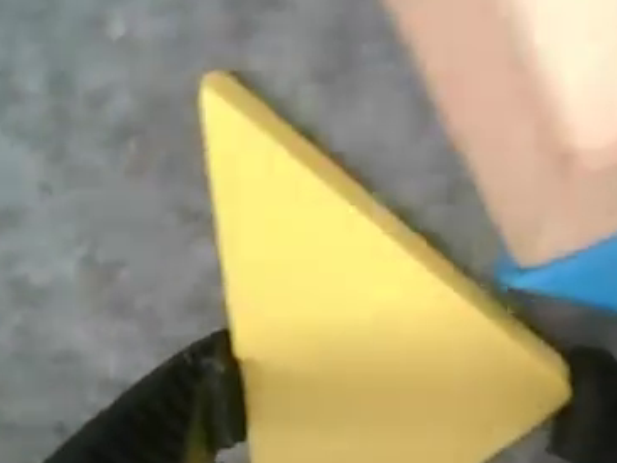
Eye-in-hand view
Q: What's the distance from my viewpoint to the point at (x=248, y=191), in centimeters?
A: About 9.9 centimeters.
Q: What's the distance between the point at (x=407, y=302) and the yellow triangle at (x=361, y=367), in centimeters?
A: About 1.3 centimeters.
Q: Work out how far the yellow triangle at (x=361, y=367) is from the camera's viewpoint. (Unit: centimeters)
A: About 10.9 centimeters.
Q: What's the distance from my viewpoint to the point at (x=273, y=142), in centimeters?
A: About 9.6 centimeters.
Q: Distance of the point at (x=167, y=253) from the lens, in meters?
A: About 0.112 meters.
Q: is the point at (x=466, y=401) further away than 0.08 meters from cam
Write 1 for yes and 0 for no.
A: 1
